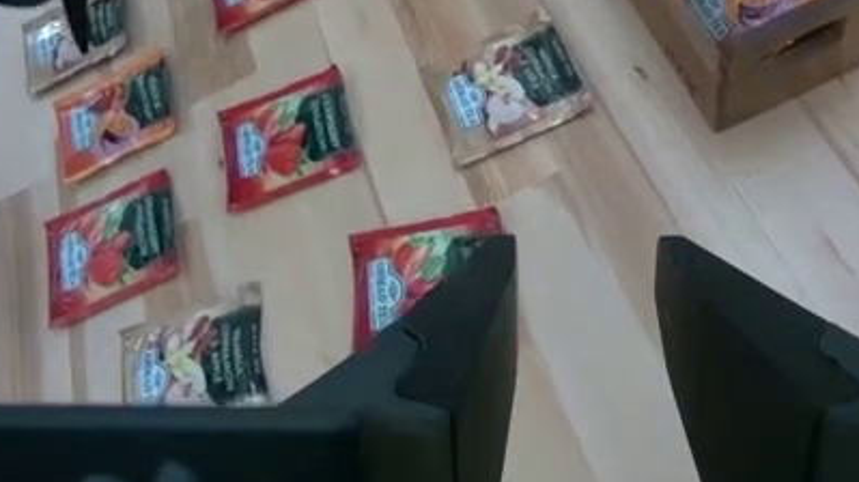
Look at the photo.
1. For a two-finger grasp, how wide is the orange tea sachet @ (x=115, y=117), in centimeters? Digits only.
7.6
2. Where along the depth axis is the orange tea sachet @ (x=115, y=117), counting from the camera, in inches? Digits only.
16.4
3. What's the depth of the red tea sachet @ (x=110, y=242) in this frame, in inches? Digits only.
14.8
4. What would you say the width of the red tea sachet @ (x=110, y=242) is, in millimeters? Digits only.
75
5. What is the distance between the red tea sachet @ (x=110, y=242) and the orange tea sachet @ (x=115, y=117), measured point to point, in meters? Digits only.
0.083
